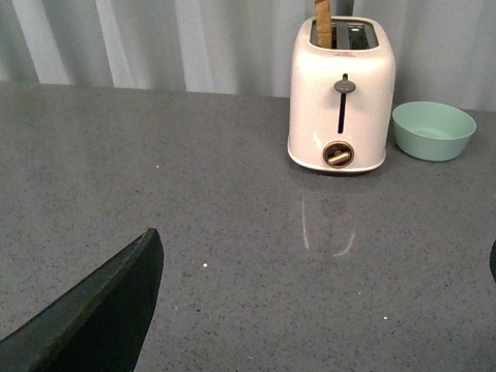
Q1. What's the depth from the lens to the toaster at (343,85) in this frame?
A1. Maybe 0.468m.

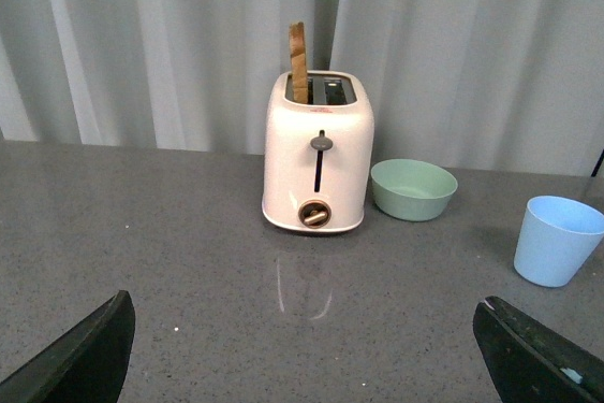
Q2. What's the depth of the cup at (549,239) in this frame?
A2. Maybe 0.452m.

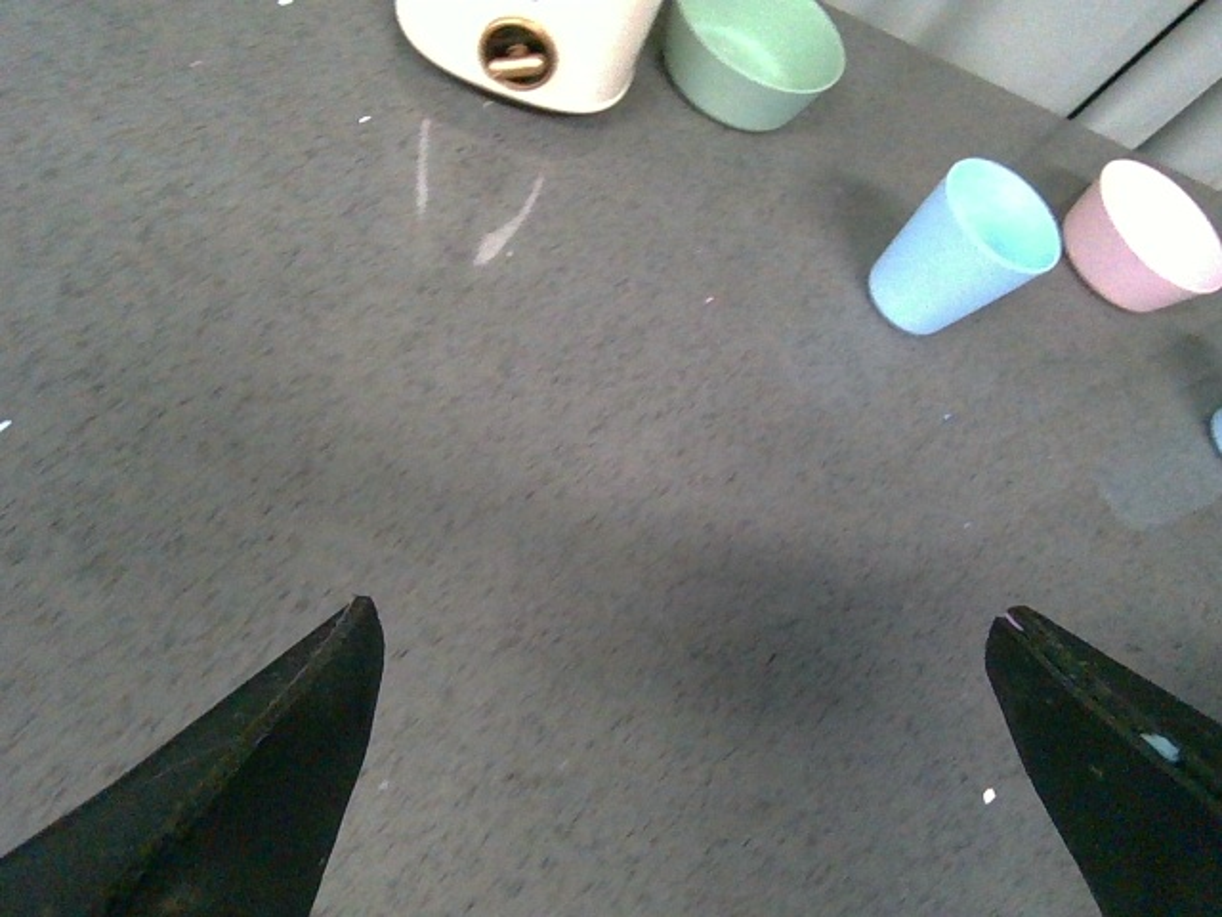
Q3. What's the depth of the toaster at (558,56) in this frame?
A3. Maybe 0.380m.

